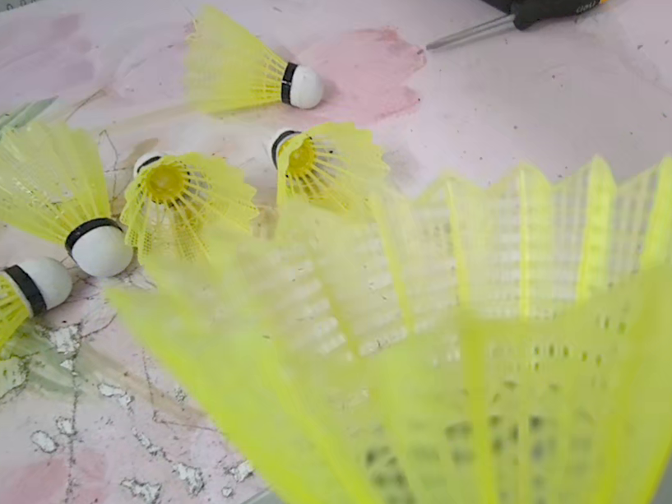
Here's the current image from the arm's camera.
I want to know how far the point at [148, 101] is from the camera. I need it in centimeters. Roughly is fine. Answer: 45
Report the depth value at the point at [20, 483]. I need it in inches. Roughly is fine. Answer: 11
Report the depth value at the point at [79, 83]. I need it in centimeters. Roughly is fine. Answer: 48
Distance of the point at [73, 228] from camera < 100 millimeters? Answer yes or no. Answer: no
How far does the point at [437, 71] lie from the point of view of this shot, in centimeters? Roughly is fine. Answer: 40
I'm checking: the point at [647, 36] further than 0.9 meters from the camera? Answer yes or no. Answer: no
